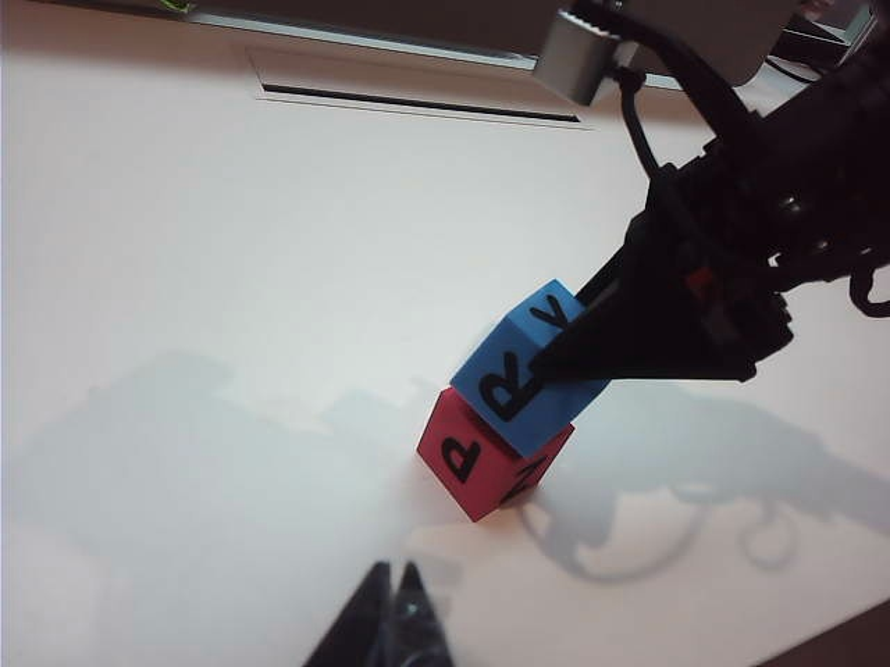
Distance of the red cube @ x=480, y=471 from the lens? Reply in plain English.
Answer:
It's 12.4 inches away.
